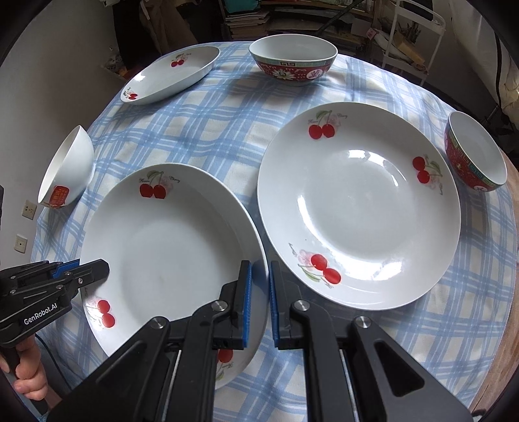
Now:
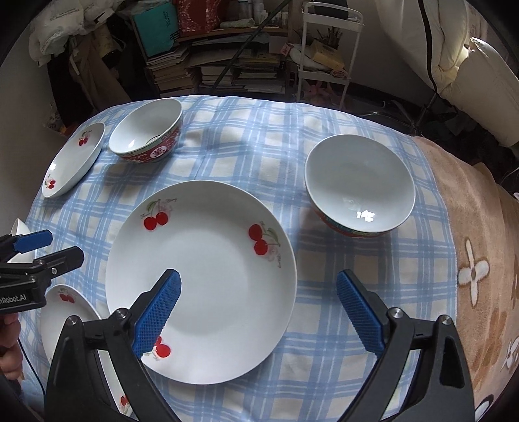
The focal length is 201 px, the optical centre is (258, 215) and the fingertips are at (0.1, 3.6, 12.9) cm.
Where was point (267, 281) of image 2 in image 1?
[430, 206]
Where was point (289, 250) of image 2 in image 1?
[451, 181]
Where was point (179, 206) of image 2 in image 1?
[347, 125]
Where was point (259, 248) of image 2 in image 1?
[422, 177]
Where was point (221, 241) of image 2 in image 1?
[390, 164]
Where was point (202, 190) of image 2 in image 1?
[371, 115]
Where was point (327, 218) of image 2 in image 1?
[469, 164]
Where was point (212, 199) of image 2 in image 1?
[380, 126]
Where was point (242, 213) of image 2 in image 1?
[406, 145]
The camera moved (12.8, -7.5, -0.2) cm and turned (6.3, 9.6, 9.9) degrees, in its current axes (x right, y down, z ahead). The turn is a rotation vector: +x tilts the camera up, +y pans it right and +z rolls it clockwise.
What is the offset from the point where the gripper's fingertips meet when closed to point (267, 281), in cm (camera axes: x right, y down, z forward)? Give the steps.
Match in image 1: (430, 206)
Lens distortion: too large to triangulate
Depth by eye ≈ 16.8 cm
Right of the camera ≈ 0.7 cm
Down from the camera ≈ 5.7 cm
Offset = (right, down, depth) - fingertips = (0.7, 5.7, 16.8) - (0.1, 3.6, 12.9) = (0.6, 2.1, 3.9) cm
Is that point where the fingertips would close? no
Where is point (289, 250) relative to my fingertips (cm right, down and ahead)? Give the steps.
Match in image 1: (451, 181)
Lens distortion: too large to triangulate
Depth by eye ≈ 15.4 cm
Right of the camera = (x - centre x) × depth / focal length = (289 - 258) × 15.4 / 201 = 2.4 cm
Down from the camera = (y - centre y) × depth / focal length = (250 - 215) × 15.4 / 201 = 2.7 cm
Offset = (right, down, depth) - fingertips = (2.4, 2.7, 15.4) - (0.1, 3.6, 12.9) = (2.3, -0.9, 2.5) cm
Is that point where the fingertips would close? no
